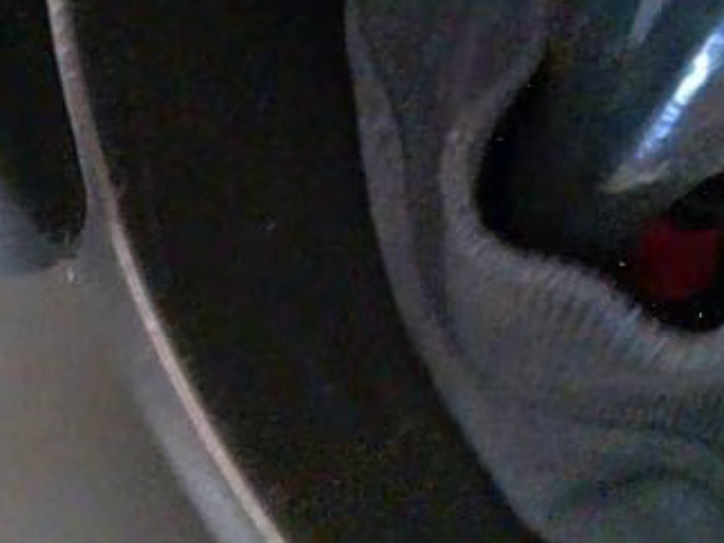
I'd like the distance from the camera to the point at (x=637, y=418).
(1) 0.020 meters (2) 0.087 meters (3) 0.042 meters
2
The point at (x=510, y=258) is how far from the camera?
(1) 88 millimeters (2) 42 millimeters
1
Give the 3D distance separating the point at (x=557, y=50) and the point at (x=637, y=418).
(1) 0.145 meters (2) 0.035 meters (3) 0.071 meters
2
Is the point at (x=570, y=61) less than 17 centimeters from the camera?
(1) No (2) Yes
2
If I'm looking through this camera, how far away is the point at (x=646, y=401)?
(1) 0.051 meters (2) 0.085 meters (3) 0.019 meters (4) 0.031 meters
2
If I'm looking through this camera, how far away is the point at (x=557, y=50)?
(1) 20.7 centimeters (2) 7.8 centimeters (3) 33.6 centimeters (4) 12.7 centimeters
2
